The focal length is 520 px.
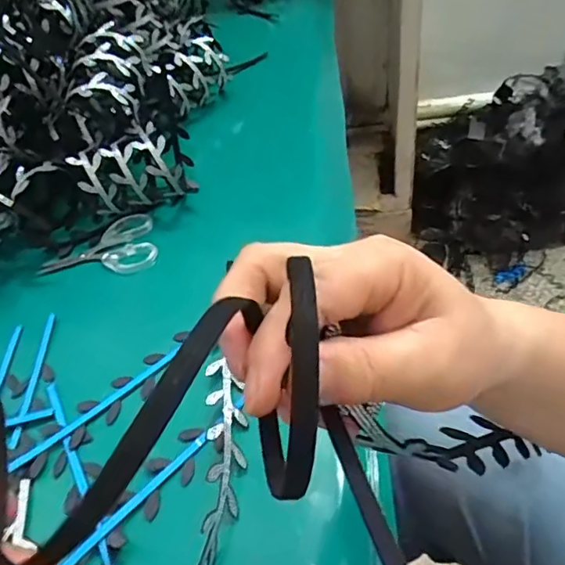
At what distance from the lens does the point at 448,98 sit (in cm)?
150.1

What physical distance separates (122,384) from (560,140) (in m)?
1.30

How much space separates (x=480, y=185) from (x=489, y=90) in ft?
1.10

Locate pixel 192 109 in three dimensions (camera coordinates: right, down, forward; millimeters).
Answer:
(-115, -220, 663)

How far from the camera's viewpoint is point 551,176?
4.413 ft

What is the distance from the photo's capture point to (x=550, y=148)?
130.3 cm

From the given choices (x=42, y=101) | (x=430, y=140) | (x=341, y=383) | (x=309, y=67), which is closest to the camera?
(x=341, y=383)

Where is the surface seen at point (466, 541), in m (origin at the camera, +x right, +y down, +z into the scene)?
(0.158, 0.223, 0.447)

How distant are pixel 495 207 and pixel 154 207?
3.693 ft

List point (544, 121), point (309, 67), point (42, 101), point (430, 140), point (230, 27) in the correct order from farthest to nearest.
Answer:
point (430, 140)
point (544, 121)
point (230, 27)
point (309, 67)
point (42, 101)

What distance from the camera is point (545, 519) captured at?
1.329ft

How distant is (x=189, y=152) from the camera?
0.69 m

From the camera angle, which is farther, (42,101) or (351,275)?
(42,101)

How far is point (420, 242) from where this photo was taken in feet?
4.96

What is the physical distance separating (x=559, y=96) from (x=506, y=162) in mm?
301

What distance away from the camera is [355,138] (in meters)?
1.53

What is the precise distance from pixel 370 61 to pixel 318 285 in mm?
1397

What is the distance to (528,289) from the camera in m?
1.34

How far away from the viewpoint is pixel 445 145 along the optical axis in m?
1.44

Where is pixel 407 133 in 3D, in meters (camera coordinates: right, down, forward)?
(0.303, -0.362, 1.263)

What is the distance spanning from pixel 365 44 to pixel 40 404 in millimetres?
1278

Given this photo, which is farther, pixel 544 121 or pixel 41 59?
pixel 544 121

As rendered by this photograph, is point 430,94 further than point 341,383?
Yes
